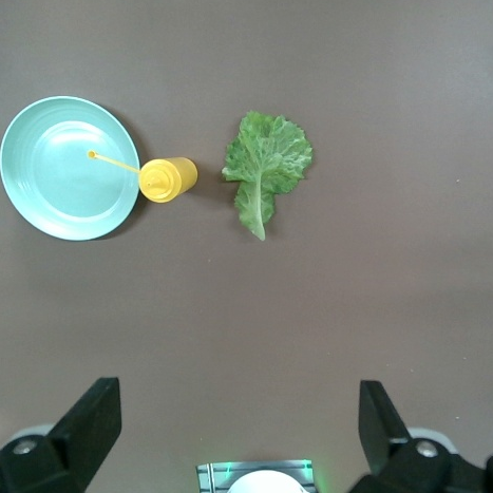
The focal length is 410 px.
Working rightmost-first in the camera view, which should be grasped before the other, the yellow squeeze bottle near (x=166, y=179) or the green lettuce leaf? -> the green lettuce leaf
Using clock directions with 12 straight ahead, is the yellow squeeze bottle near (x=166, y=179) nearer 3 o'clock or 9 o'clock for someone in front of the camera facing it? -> 3 o'clock
